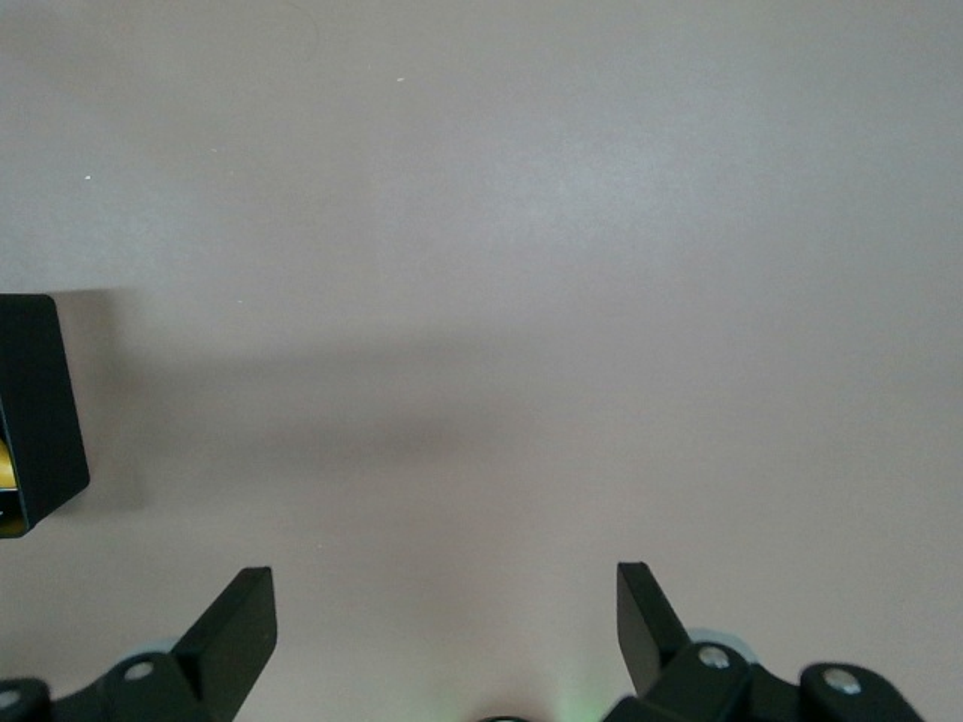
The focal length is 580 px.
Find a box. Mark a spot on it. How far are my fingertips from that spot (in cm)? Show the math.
Where the fingertips would meet: pixel (446, 575), depth: about 16.4 cm
Box: pixel (33, 406), depth: about 57.1 cm
Ahead = object depth - fingertip depth = 57.1 - 16.4 = 40.7 cm
Right of the fingertips: about -43.6 cm
Down from the fingertips: about -1.7 cm
Distance = sqrt(ahead^2 + right^2 + down^2) = sqrt(40.7^2 + (-43.6)^2 + (-1.7)^2) = 59.7 cm
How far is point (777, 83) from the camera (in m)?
0.561
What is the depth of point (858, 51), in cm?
55.2
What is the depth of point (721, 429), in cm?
62.9
